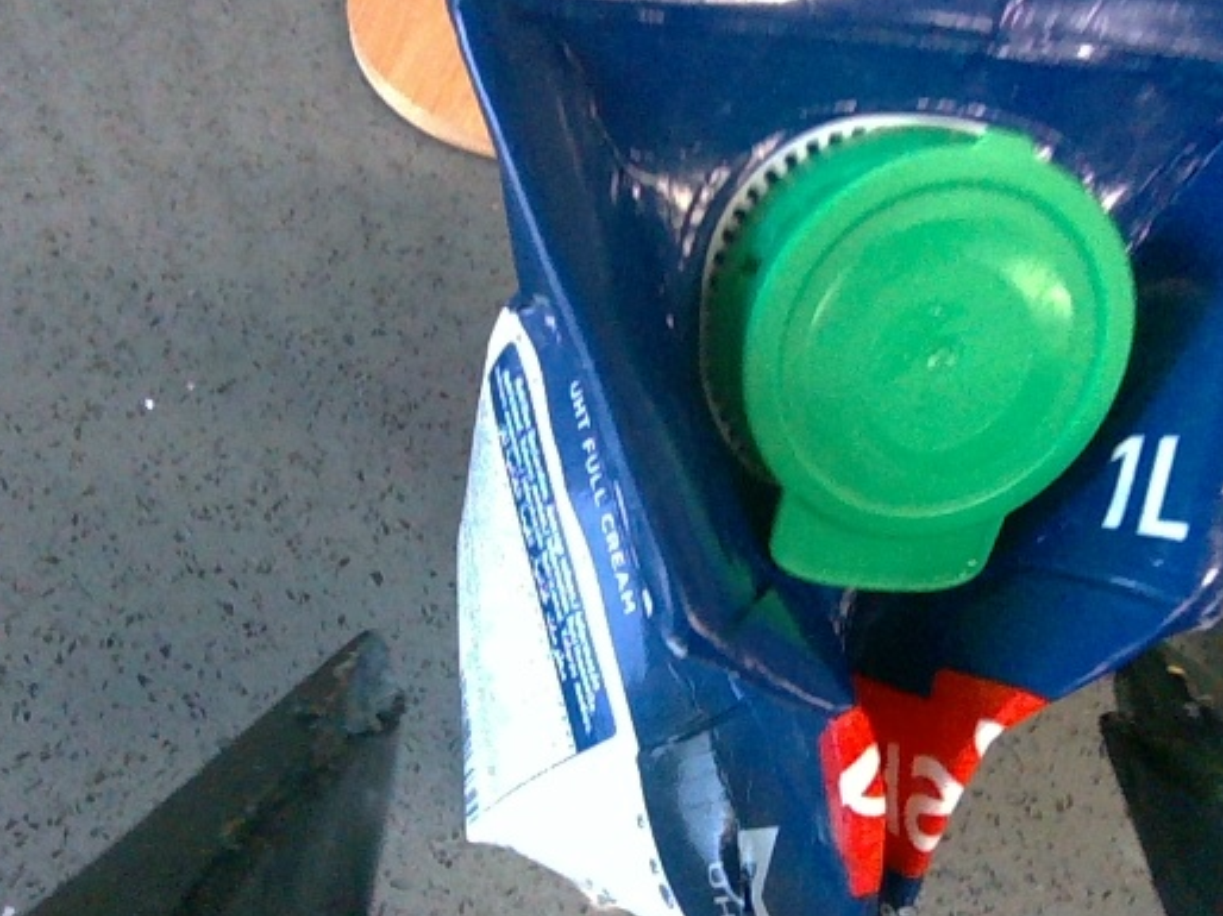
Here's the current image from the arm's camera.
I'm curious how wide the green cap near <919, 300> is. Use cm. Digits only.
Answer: 3.1
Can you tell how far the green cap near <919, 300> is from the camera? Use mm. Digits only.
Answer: 67
